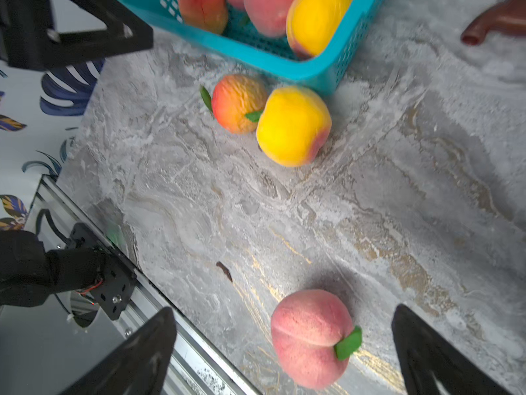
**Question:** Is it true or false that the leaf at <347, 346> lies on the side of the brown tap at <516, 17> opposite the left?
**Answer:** false

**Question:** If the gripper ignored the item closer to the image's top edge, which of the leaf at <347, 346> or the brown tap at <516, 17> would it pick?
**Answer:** the leaf

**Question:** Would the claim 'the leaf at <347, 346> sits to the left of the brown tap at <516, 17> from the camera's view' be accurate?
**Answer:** yes

